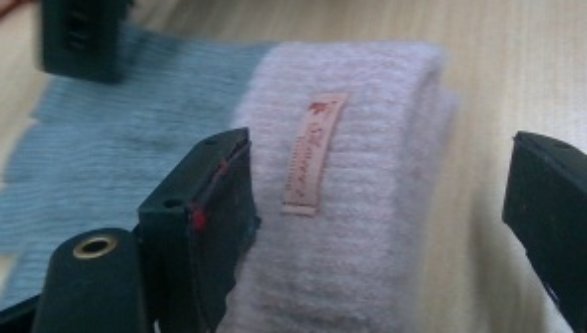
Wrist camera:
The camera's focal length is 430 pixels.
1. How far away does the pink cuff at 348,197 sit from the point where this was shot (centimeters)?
9.2 cm from the camera.
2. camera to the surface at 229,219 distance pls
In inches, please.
Somewhere near 3.2 in.
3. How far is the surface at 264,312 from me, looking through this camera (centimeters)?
I'd say 9.3 cm.
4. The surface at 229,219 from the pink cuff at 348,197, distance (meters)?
About 0.026 m apart.
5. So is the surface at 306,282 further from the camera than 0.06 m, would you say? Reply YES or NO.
YES.
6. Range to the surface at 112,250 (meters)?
I'd say 0.068 m.
